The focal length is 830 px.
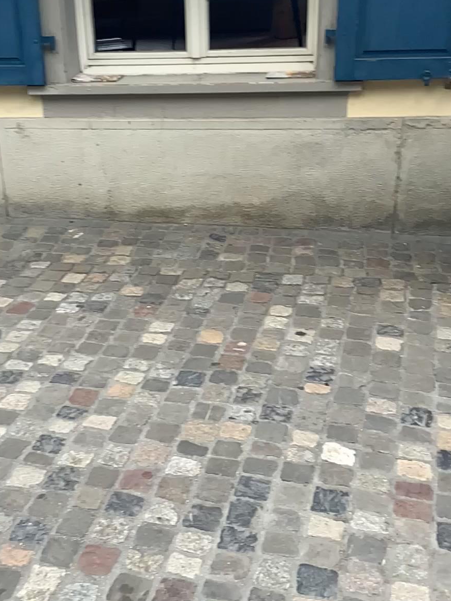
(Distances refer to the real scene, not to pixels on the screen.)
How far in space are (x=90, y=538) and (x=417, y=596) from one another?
2.55 feet

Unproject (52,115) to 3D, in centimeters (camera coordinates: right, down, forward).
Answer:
(-83, -88, 389)

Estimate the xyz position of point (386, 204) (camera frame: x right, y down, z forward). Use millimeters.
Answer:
(739, -444, 3879)

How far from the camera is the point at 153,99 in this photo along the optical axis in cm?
385

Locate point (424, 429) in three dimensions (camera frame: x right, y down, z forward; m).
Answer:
(0.58, 0.38, 2.47)

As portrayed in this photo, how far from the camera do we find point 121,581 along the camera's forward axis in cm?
191

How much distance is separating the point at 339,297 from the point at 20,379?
1282mm

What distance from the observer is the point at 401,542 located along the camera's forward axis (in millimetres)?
2025

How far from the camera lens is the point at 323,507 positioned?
7.04 feet

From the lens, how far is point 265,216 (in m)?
3.98

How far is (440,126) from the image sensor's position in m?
3.70

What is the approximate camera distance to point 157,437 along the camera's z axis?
2435mm

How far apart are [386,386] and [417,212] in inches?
56.3

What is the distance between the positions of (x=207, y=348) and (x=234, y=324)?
199 mm

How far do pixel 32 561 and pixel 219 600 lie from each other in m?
0.46

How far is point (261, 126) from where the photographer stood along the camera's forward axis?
3.80 metres

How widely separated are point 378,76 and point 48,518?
2439 mm

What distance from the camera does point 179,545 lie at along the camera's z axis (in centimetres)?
202
